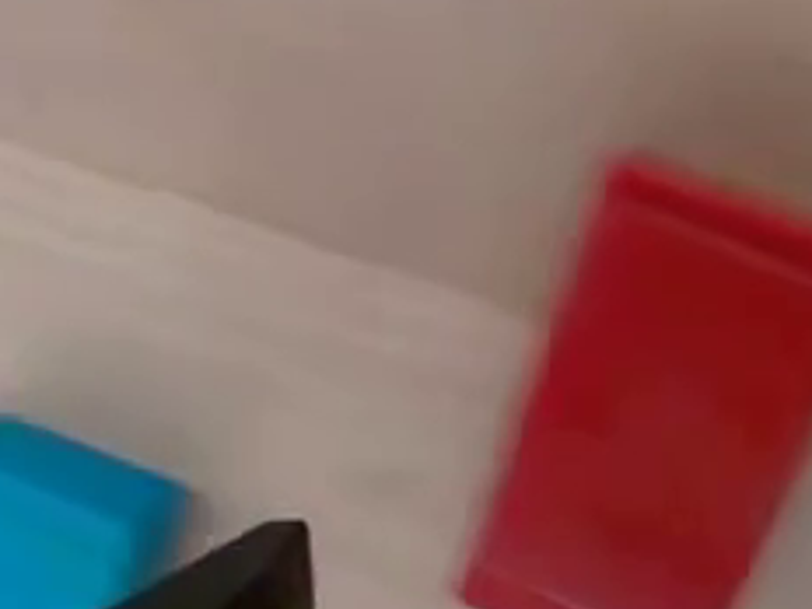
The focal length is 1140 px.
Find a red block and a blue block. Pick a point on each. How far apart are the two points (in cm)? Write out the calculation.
Red block: pixel (726, 292), depth ≈ 12.8 cm
Blue block: pixel (47, 523), depth ≈ 15.9 cm
Offset across the image ≈ 9.5 cm
Depth offset = 15.9 - 12.8 = 3.1 cm
Total distance = sqrt(offset across the image^2 + depth offset^2) = sqrt(9.5^2 + 3.1^2) = 10.0 cm
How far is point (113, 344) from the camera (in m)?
0.166
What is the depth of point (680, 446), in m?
0.135
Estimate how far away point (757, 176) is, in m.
0.140
